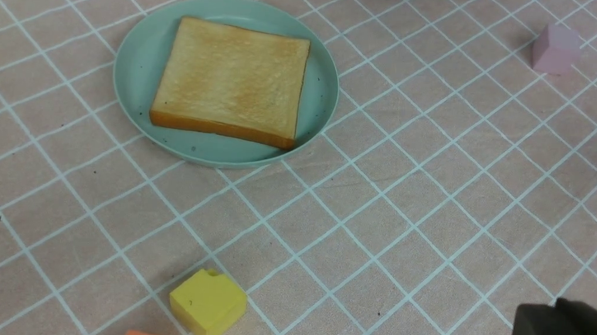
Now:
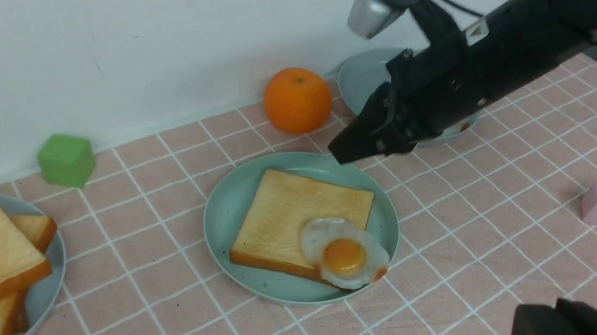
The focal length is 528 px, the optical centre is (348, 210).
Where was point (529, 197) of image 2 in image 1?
[479, 45]
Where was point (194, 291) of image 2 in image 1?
[112, 157]
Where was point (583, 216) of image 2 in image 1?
[533, 64]
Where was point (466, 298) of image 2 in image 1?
[411, 154]
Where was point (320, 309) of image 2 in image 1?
[256, 171]
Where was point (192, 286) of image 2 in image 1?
[109, 152]
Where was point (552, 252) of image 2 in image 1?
[500, 103]
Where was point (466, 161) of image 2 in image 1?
[412, 7]
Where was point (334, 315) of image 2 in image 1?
[272, 177]
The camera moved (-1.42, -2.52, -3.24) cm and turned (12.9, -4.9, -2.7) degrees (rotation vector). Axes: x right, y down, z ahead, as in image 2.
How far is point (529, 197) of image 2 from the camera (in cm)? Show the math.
In image 1: (479, 45)
Lens distortion: small
Corrected for the turn = (479, 45) rotated by (-12.9, 4.9, 2.7) degrees = (526, 174)
Disparity in y = 174 - 197 = -23 px
Pixels from centre = 174 - 210 = -36 px
Depth = (focal length × move down - pixels from centre × move ahead) / disparity = (528 × (-2.52) - (-36) × (-3.24)) / (-23) = (-1330.56 - 116.64) / (-23) = -1447.2 / (-23) = 62.9 cm
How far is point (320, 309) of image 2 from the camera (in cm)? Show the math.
In image 1: (256, 171)
Lens distortion: small
Corrected for the turn = (256, 171) rotated by (-12.9, 4.9, 2.7) degrees = (301, 287)
Disparity in y = 287 - 309 = -22 px
Pixels from centre = 287 - 210 = 77 px
Depth = (focal length × move down - pixels from centre × move ahead) / disparity = (528 × (-2.52) - 77 × (-3.24)) / (-22) = (-1330.56 - (-249.48)) / (-22) = -1081.08 / (-22) = 49.1 cm
